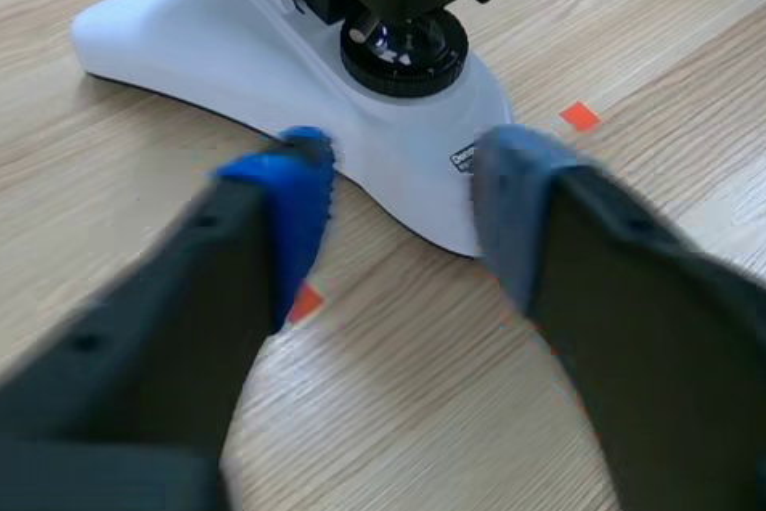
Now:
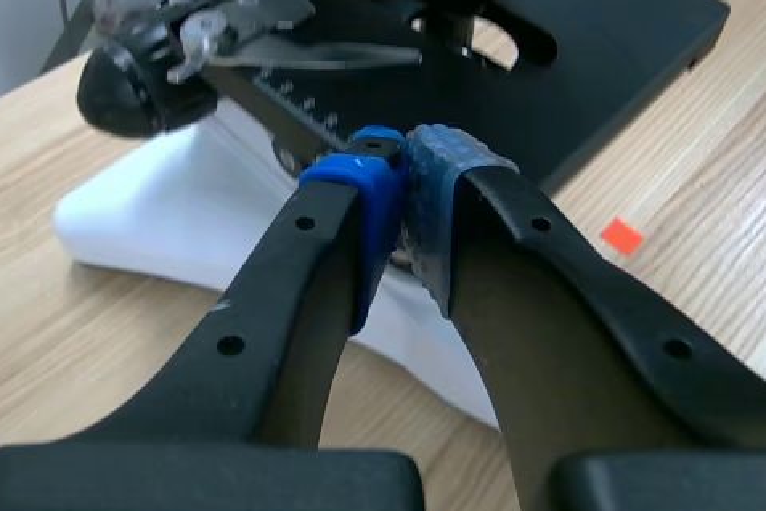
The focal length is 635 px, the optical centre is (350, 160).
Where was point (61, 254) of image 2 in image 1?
[75, 67]
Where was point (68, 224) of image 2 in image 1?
[83, 34]
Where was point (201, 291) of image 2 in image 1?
[198, 111]
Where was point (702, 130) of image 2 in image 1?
[677, 40]
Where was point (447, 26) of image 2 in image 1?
out of view
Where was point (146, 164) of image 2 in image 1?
out of view
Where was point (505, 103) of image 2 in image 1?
out of view
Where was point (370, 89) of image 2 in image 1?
out of view
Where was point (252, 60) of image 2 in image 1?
out of view
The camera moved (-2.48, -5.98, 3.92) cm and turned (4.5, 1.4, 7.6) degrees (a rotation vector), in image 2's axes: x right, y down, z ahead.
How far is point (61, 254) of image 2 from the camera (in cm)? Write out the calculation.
Same point in image 1: (75, 67)
Lens distortion: small
With the camera's turn undone = (75, 67) rotated by (-4.5, -1.4, -7.6) degrees = (51, 155)
Parallax in y = 155 - 254 = -99 px
Pixels from centre = 155 - 160 = -5 px
Depth = (focal length * move down - pixels from centre * move ahead) / parallax = (635 * (-5.98) - (-5) * 3.92) / (-99) = (-3797.3 - (-19.6)) / (-99) = -3777.7 / (-99) = 38.2 cm
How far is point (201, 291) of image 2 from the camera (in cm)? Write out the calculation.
Same point in image 1: (198, 111)
Lens distortion: small
With the camera's turn undone = (198, 111) rotated by (-4.5, -1.4, -7.6) degrees = (180, 182)
Parallax in y = 182 - 291 = -109 px
Pixels from centre = 182 - 160 = 22 px
Depth = (focal length * move down - pixels from centre * move ahead) / parallax = (635 * (-5.98) - 22 * 3.92) / (-109) = (-3797.3 - 86.24) / (-109) = -3883.54 / (-109) = 35.6 cm
